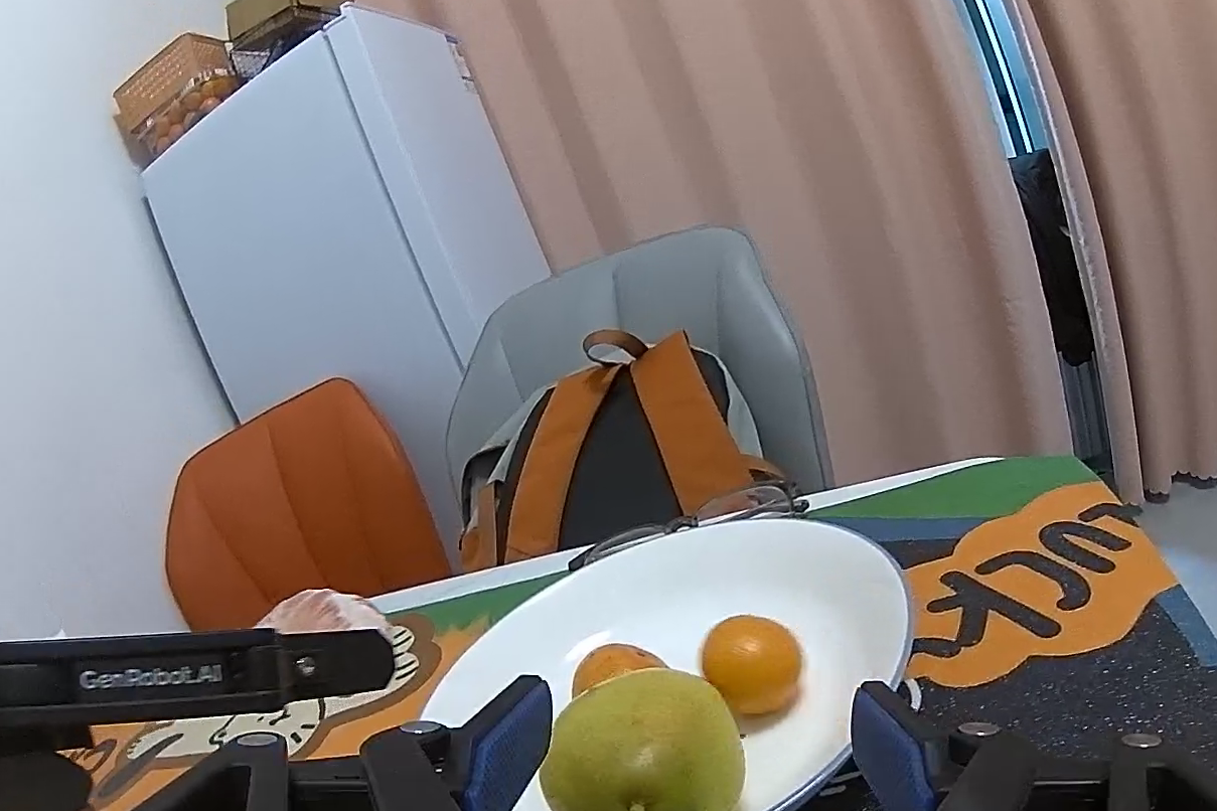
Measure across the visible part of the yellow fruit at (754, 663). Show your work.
Actual size ≈ 4.0 cm
Endpoints: (720, 623), (790, 704)
Size in pixels = √((790 - 720)² + (704 - 623)²) = 107 px
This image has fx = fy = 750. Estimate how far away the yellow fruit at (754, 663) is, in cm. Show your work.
Distance = focal length × actual size / size in pixels = 750 × 4.0 / 107 = 28.0 cm
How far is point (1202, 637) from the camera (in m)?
0.229
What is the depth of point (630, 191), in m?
1.394
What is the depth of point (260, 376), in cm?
114.1
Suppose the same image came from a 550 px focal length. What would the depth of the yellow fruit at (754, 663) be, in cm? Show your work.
Distance = focal length × actual size / size in pixels = 550 × 4.0 / 107 = 20.6 cm
